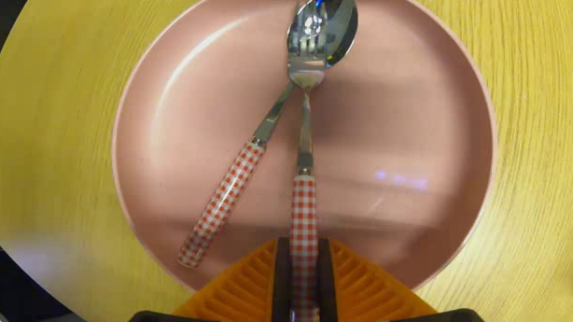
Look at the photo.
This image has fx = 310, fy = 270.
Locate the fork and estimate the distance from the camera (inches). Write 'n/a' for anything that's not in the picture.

(235, 189), 6.4 inches

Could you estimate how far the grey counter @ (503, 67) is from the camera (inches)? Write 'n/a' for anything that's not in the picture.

n/a

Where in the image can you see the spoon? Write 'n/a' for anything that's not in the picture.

(341, 23)

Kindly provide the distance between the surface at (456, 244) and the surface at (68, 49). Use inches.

13.9 inches

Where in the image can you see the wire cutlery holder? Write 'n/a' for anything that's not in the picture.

n/a

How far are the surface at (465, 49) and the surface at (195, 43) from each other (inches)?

6.2 inches

